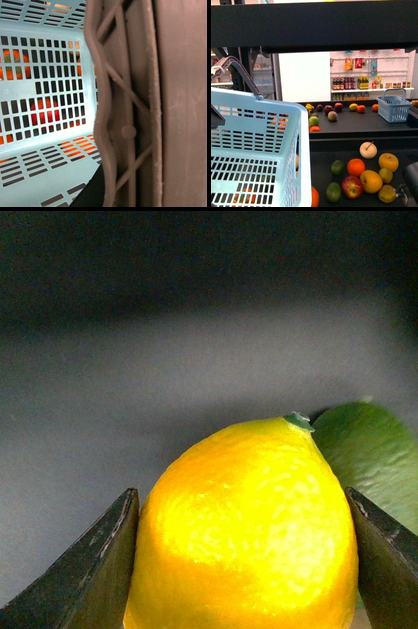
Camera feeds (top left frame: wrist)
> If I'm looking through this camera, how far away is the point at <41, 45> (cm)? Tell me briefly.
The depth of the point at <41, 45> is 29.1 cm.
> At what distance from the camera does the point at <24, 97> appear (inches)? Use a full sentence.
The point at <24, 97> lies at roughly 11.4 in from the camera.
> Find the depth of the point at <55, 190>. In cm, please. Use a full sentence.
The distance from the camera to the point at <55, 190> is 21.4 cm.
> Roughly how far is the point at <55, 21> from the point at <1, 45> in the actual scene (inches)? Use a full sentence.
A straight line from the point at <55, 21> to the point at <1, 45> would be 3.7 in long.
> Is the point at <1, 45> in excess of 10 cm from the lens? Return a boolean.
True
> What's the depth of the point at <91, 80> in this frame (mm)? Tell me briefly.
The point at <91, 80> is at a depth of 338 mm.
